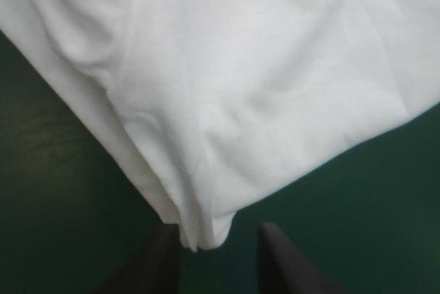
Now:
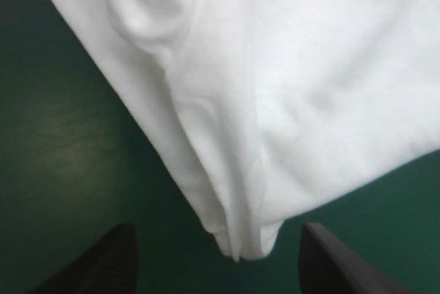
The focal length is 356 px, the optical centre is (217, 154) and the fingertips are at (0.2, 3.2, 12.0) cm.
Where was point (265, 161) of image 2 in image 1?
[212, 161]
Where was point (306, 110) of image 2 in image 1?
[247, 113]
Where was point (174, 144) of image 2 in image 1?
[128, 149]
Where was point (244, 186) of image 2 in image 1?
[193, 187]
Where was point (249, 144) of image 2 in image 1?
[193, 150]
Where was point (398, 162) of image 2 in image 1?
[334, 152]
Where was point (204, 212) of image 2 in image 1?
[161, 209]
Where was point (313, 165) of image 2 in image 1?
[256, 161]
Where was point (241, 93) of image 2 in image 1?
[180, 106]
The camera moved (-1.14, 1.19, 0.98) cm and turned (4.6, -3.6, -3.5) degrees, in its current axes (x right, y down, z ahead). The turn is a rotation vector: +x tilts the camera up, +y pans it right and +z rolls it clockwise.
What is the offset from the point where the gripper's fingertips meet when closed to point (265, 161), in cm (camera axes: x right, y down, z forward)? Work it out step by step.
Match in image 1: (212, 161)
Lens distortion: small
Corrected for the turn = (212, 161) rotated by (-4.6, 3.6, 3.5) degrees = (233, 190)
Shift in x = 233 - 265 = -32 px
Pixels from centre = 233 - 217 = 16 px
Depth = (focal length * move right - pixels from centre * move ahead) / shift = (356 * (-1.14) - 16 * 0.98) / (-32) = (-405.84 - 15.68) / (-32) = -421.52 / (-32) = 13.2 cm
Right of the camera = (x - centre x) * depth / focal length = (265 - 217) * 13.2 / 356 = 1.8 cm
Down from the camera = (y - centre y) * depth / focal length = (161 - 154) * 13.2 / 356 = 0.3 cm
Offset = (right, down, depth) - fingertips = (1.8, 0.3, 13.2) - (0.2, 3.2, 12.0) = (1.6, -2.9, 1.2) cm
Between the fingers? no
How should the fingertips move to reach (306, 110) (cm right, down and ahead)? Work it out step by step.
Match in image 1: (247, 113)
Lens distortion: small
Corrected for the turn = (247, 113) rotated by (-4.6, 3.6, 3.5) degrees = (271, 144)
Shift in x = 271 - 306 = -35 px
Pixels from centre = 271 - 217 = 54 px
Depth = (focal length * move right - pixels from centre * move ahead) / shift = (356 * (-1.14) - 54 * 0.98) / (-35) = (-405.84 - 52.92) / (-35) = -458.76 / (-35) = 13.1 cm
Right of the camera = (x - centre x) * depth / focal length = (306 - 217) * 13.1 / 356 = 3.3 cm
Down from the camera = (y - centre y) * depth / focal length = (110 - 154) * 13.1 / 356 = -1.6 cm
Offset = (right, down, depth) - fingertips = (3.3, -1.6, 13.1) - (0.2, 3.2, 12.0) = (3.1, -4.8, 1.1) cm
Between the fingers? no
